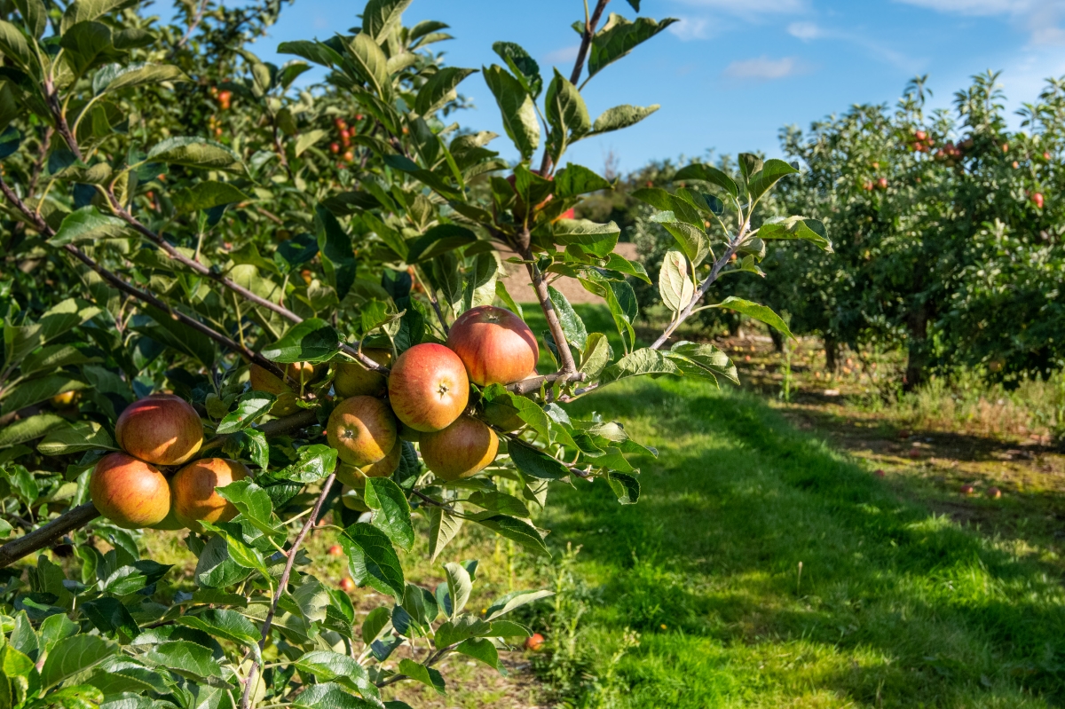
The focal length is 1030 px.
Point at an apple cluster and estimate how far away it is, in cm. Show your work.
Location: (428, 401)
Opposite edges: (339, 459), (532, 335)
Apparent size = √((532 - 339)² + (459 - 335)²) = 229 px
Actual size ≈ 19.1 cm
Depth = focal length × actual size / apparent size = 1030 × 19.1 / 229 = 85.9 cm
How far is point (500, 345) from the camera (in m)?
0.85
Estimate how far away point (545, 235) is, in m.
0.84
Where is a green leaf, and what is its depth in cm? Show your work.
Location: (335, 251)
Opposite edges: (320, 204), (346, 295)
Apparent size = √((346 - 320)² + (295 - 204)²) = 95 px
Actual size ≈ 8.4 cm
Depth = focal length × actual size / apparent size = 1030 × 8.4 / 95 = 91.1 cm
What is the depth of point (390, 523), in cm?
81.0
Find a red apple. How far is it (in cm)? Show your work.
Location: (493, 345)
Opposite edges: (453, 324), (533, 367)
Apparent size = √((533 - 453)² + (367 - 324)²) = 91 px
Actual size ≈ 7.6 cm
Depth = focal length × actual size / apparent size = 1030 × 7.6 / 91 = 86.0 cm
